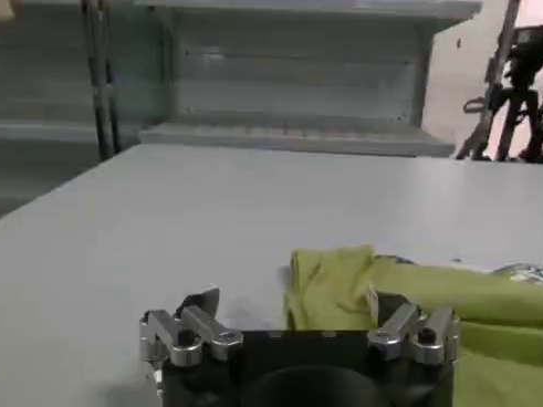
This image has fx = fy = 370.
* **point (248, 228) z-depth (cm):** 34.2
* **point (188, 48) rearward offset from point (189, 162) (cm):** 74.7
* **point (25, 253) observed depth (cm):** 28.4
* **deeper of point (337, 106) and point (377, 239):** point (337, 106)
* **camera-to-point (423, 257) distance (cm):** 30.1
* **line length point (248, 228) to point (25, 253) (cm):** 18.1
